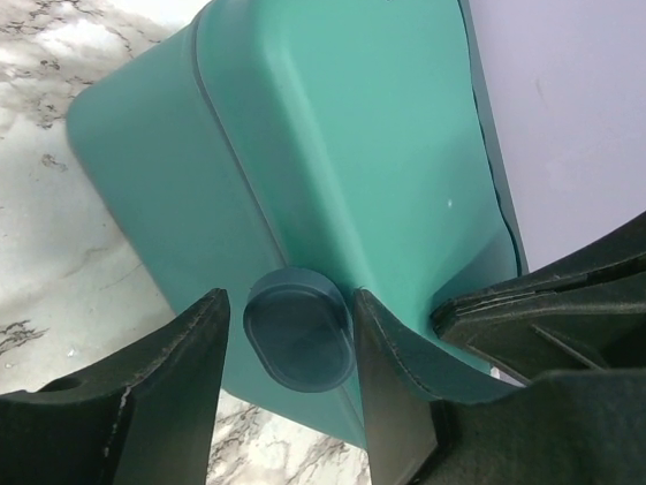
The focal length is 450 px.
Is it the case that point 598,110 is closer to the camera than point 584,341? True or false?
False
Estimate the distance between the camera and point 97,31.
Around 234 mm
Give me the range from the camera to point 46,25.
Around 216 mm
